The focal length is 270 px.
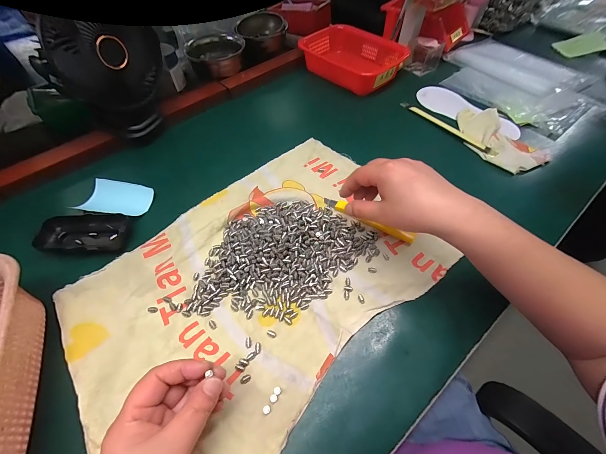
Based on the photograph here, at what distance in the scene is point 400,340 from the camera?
28.3 cm

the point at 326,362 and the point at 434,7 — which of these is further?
the point at 434,7

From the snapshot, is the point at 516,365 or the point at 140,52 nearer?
the point at 140,52

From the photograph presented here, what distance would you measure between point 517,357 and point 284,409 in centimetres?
62.3

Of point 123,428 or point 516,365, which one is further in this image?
point 516,365

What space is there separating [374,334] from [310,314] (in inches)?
2.83

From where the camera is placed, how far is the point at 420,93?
569 millimetres

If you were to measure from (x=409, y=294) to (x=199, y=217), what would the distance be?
29.8 cm

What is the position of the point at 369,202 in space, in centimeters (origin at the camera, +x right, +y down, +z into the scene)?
(7.4, -2.7, 29.5)

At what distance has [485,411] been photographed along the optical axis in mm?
384

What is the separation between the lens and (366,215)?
29.7cm

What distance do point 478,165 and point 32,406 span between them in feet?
2.12

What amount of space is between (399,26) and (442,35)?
10.6cm

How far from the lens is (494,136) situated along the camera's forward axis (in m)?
0.47

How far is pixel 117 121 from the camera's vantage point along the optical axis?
1.435ft

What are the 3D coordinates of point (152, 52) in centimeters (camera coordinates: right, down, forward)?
(-25.6, -29.6, 45.3)

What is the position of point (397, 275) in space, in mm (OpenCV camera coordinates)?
(115, 60, 325)

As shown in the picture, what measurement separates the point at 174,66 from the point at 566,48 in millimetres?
1024

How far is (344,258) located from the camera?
1.103 feet

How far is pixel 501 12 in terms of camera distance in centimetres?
75.1

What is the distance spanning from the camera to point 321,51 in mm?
680

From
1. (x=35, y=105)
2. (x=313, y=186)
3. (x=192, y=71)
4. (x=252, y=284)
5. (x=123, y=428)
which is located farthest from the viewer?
(x=192, y=71)

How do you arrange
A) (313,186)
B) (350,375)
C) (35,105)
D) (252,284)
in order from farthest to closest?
(35,105), (313,186), (252,284), (350,375)
